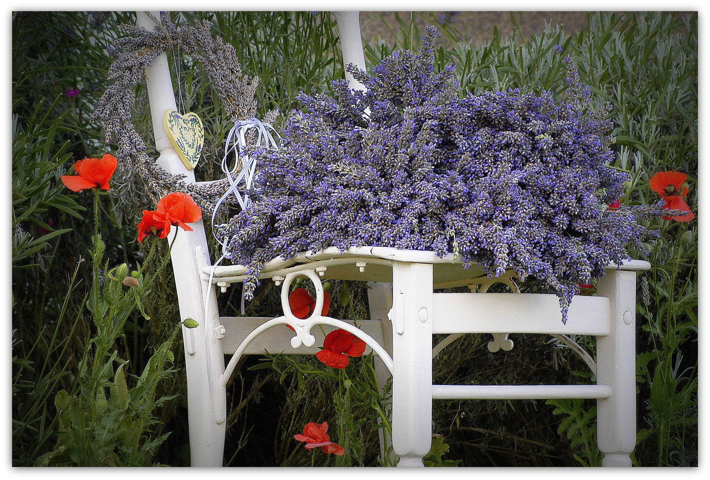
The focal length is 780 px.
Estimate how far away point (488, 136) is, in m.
0.875
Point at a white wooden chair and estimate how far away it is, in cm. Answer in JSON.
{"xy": [391, 317], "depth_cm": 83.0}
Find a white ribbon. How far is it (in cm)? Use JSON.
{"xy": [242, 173], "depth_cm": 105.6}
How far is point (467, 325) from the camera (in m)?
0.828
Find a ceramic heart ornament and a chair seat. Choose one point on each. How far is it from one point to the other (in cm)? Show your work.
Ceramic heart ornament: pixel (185, 135), depth ≈ 107.8 cm
Chair seat: pixel (373, 264), depth ≈ 88.1 cm
Offset across the image ≈ 30.8 cm
Depth offset = 107.8 - 88.1 = 19.7 cm
Distance = √(offset across the image² + depth offset²) = √(30.8² + 19.7²) = 36.6 cm
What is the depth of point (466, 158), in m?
0.857
